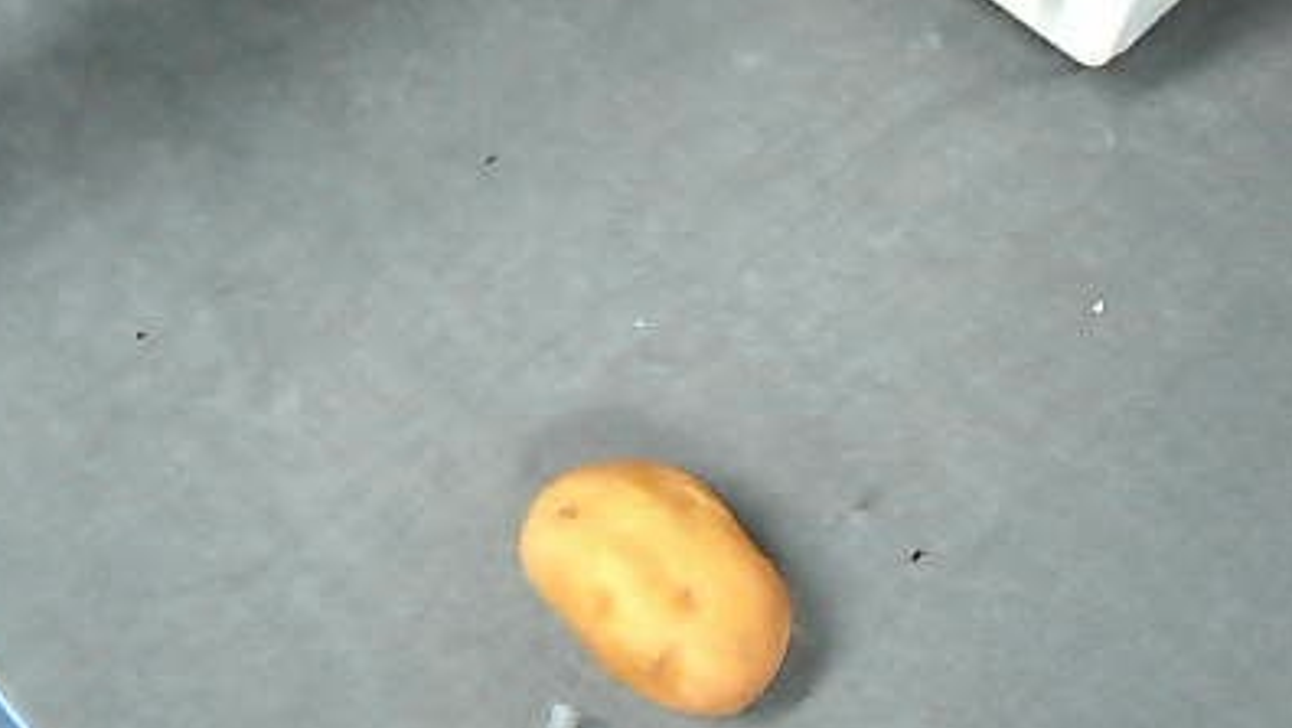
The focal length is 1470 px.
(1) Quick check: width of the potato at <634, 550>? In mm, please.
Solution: Best guess: 59 mm.
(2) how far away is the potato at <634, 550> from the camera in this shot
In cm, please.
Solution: 43.7 cm from the camera.
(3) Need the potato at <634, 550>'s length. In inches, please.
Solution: 3.5 in or so.
